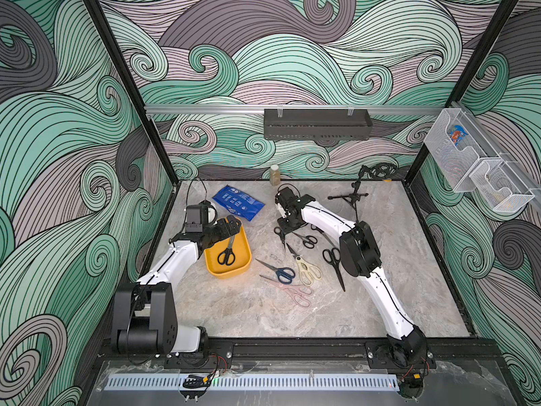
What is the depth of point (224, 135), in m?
1.09
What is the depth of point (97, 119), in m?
0.76
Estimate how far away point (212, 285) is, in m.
0.90
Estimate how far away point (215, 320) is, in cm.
81.7
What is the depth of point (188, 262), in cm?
58.4
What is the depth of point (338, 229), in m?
0.66
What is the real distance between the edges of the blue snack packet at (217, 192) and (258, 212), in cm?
22.2
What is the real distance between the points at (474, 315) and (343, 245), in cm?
63.3
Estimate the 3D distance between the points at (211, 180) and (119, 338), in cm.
90.9
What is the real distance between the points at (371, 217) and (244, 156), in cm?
65.3
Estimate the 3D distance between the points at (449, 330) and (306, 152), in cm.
85.3
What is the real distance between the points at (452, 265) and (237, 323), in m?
0.85
